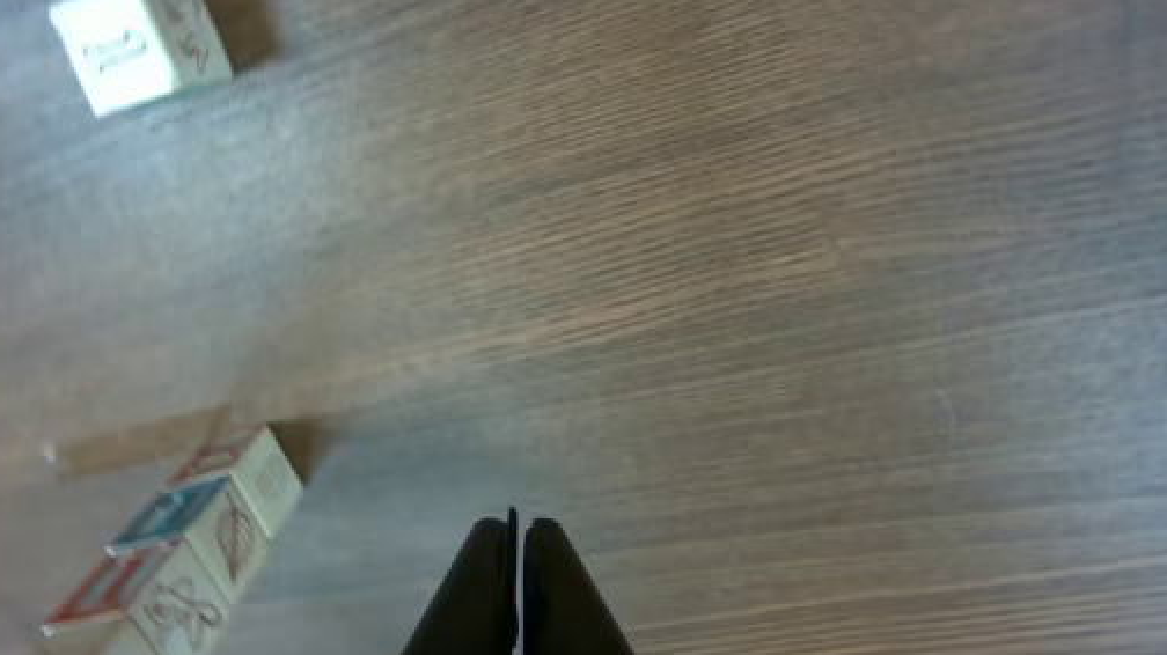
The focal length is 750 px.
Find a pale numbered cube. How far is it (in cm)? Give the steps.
Pixel: (147, 589)
Opposite edges: (88, 578), (225, 629)
Size in the image = sqrt((225 - 88)**2 + (629 - 578)**2) = 146 px
Actual size ~ 4.1 cm
Depth = focal length * actual size / size in the image = 750 * 4.1 / 146 = 21.1 cm
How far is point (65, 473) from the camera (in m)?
0.30
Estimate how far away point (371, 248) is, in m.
0.24
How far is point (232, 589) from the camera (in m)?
0.23
